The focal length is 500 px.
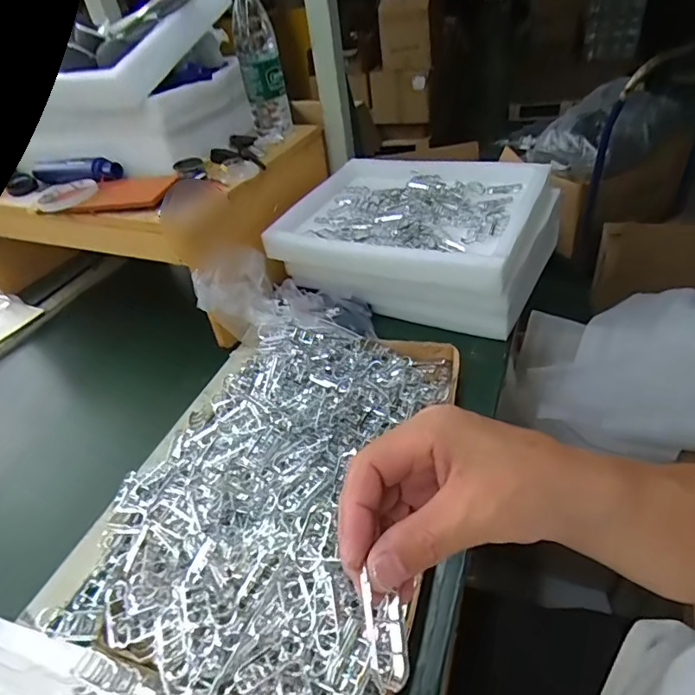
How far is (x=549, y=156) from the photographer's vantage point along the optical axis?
5.995ft

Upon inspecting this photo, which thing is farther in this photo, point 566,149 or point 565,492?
point 566,149

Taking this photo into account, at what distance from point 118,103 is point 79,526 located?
2.352ft

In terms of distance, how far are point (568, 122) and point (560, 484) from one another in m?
1.794

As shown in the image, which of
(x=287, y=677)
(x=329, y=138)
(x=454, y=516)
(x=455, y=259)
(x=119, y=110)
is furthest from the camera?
(x=329, y=138)

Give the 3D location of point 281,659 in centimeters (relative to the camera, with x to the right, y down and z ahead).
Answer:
(-4.9, 23.1, 36.9)

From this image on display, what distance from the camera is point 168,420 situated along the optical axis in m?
1.000

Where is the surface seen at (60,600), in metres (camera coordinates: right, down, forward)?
(-0.272, 0.240, 0.474)

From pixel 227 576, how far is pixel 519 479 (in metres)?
0.281

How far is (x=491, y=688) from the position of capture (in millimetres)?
555

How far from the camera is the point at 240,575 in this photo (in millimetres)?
408

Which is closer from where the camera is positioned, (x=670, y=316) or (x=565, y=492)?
(x=565, y=492)

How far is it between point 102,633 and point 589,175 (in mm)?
1813

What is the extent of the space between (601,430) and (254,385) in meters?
0.585

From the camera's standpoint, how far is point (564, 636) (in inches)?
21.93

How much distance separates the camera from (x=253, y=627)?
384mm

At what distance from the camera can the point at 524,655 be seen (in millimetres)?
560

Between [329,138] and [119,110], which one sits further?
[329,138]

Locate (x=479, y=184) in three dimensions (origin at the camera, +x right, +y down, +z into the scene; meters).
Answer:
(0.207, -0.256, 0.784)

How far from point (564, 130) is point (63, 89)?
1.584m

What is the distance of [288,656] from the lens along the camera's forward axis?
370mm

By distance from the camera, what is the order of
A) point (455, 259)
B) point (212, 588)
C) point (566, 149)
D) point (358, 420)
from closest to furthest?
point (212, 588) → point (358, 420) → point (455, 259) → point (566, 149)

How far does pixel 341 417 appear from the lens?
0.535m
